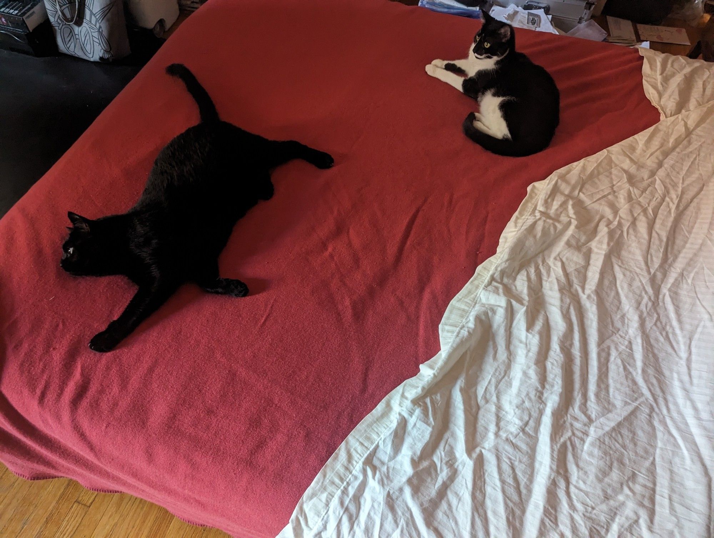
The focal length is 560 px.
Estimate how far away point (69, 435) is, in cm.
83.2
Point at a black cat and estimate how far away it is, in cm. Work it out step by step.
Location: (180, 214)
Opposite edges: (90, 347), (255, 134)
Span in the image = √((255 - 90)² + (347 - 134)²) = 269 px
Actual span ≈ 47.0 cm
Distance from the camera = focal length × actual span / span in the image = 560 × 47.0 / 269 = 97.8 cm
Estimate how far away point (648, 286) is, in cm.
88.7
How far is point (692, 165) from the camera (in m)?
1.060
